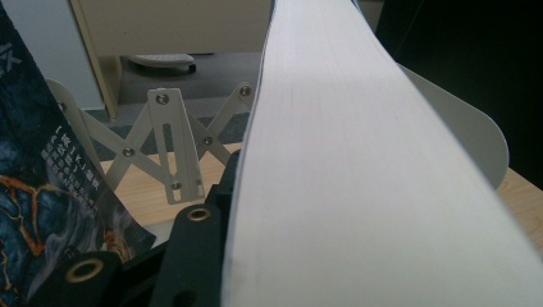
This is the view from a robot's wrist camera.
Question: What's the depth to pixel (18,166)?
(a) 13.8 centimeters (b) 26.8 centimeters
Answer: (a) 13.8 centimeters

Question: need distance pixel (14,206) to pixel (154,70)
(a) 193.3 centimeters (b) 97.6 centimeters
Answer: (a) 193.3 centimeters

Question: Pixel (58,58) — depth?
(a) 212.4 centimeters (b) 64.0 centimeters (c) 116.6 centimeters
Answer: (c) 116.6 centimeters

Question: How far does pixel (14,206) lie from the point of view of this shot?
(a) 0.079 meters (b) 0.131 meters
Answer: (b) 0.131 meters

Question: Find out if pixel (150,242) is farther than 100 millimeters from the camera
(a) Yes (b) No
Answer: (a) Yes

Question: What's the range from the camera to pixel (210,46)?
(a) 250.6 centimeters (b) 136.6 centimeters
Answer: (b) 136.6 centimeters

